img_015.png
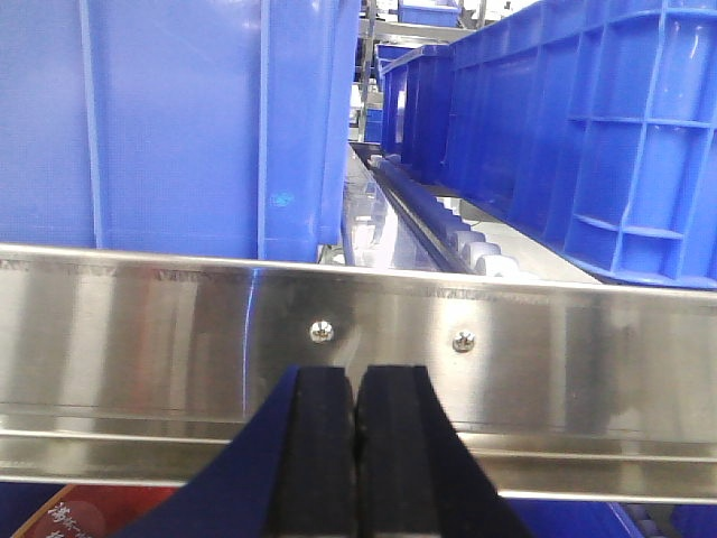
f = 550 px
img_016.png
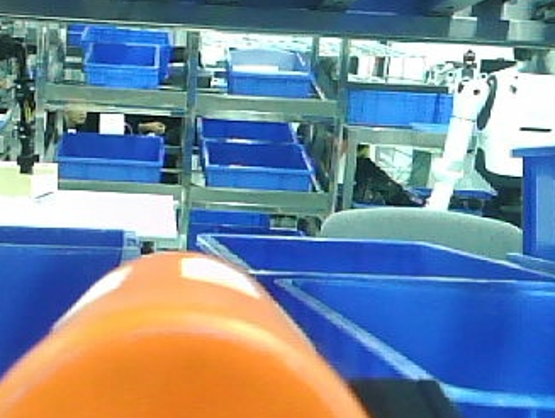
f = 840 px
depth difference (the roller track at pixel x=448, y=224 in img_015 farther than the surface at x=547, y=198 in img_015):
2.6 inches
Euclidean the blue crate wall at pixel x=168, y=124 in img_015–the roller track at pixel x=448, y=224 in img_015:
10.7 inches
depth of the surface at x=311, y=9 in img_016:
43.9 inches
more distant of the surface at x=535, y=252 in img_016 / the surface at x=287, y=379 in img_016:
the surface at x=535, y=252 in img_016
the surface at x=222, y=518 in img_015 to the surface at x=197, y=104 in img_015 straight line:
7.5 inches
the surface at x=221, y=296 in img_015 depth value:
8.4 inches
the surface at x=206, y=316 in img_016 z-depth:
3.3 inches
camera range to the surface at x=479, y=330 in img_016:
31.5 inches
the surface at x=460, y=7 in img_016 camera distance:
44.2 inches
